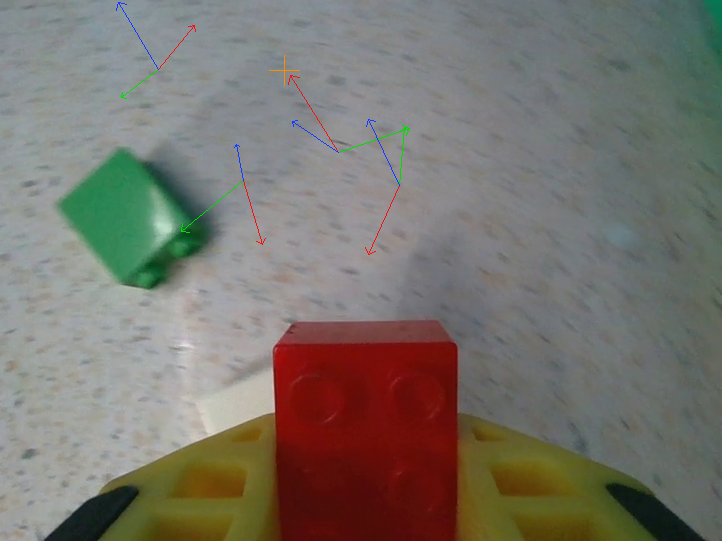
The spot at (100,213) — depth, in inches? approx. 5.9 inches
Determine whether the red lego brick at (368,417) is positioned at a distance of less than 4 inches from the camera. yes
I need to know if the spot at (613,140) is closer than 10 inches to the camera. yes
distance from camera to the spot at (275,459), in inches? approx. 2.9 inches
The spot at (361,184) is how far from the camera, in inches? approx. 6.3 inches
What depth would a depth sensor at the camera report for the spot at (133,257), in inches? approx. 5.8 inches
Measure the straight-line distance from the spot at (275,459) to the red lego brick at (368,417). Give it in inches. approx. 0.7 inches
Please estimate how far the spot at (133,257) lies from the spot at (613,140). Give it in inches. approx. 6.8 inches
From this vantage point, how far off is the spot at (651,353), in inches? approx. 5.8 inches
